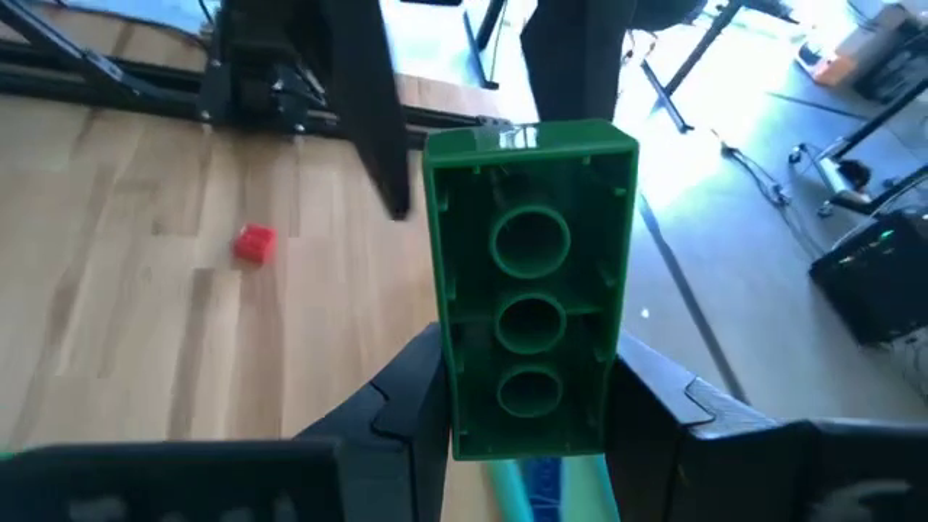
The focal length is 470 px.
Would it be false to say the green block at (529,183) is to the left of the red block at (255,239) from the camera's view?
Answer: yes
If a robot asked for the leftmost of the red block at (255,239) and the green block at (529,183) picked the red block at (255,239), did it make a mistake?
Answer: no
